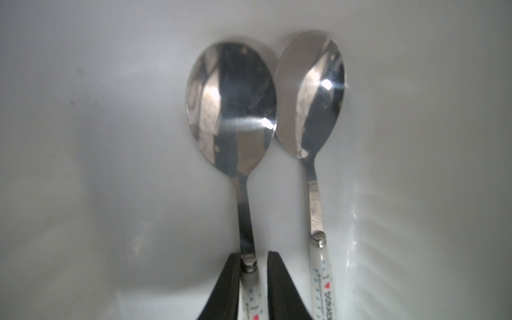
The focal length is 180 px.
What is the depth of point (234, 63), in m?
0.067
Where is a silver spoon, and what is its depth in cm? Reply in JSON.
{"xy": [310, 71], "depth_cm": 7.5}
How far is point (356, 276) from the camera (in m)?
0.116
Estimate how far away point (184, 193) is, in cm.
8.0
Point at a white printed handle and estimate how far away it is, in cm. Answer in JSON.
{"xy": [322, 289], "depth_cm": 10.9}
